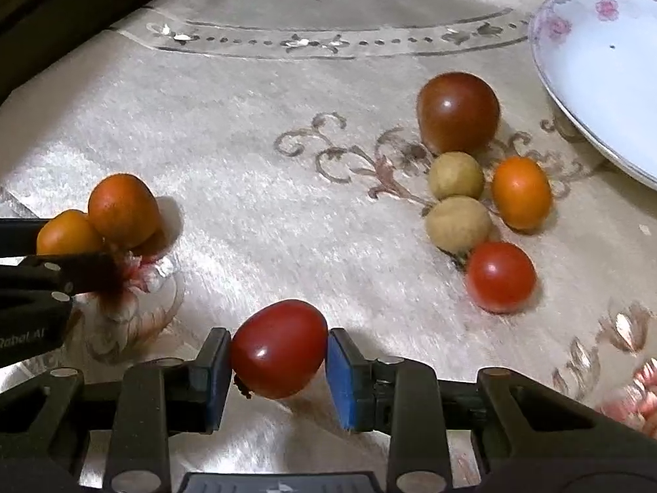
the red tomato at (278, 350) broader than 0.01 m yes
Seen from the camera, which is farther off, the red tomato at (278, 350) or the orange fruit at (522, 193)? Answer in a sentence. The more distant is the orange fruit.
